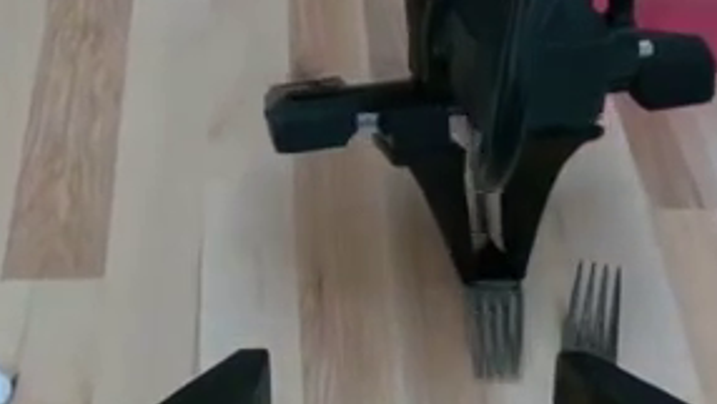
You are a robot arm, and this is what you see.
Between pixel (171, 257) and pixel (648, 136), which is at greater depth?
Pixel (648, 136)

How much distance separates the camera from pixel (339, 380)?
Around 34.3 centimetres

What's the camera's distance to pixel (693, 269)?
Around 38.8 centimetres

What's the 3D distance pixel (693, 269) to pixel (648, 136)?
Around 8.1 centimetres

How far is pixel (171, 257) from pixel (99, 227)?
Around 3.9 centimetres

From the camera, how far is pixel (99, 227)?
Around 37.7 centimetres

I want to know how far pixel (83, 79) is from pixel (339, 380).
Around 21.4 centimetres

